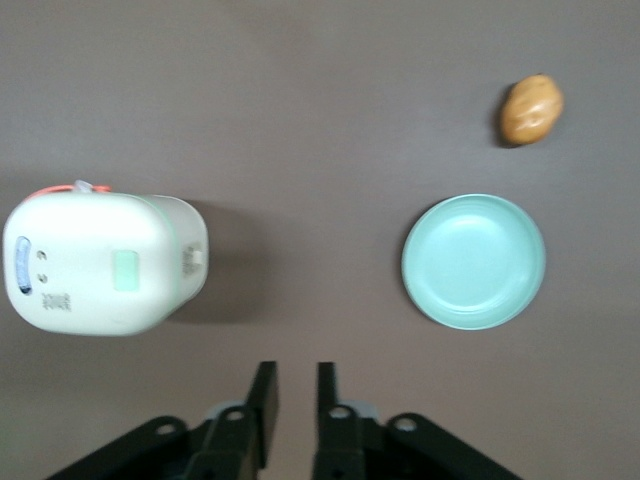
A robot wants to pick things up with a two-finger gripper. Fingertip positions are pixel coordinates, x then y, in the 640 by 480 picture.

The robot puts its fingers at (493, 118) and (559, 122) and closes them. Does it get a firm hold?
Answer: Yes

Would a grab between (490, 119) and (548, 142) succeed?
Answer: Yes

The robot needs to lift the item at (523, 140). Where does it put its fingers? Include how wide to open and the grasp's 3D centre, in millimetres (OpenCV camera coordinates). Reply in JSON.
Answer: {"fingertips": [[498, 100], [555, 125]], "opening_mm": 86, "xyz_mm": [279, -176, 526]}

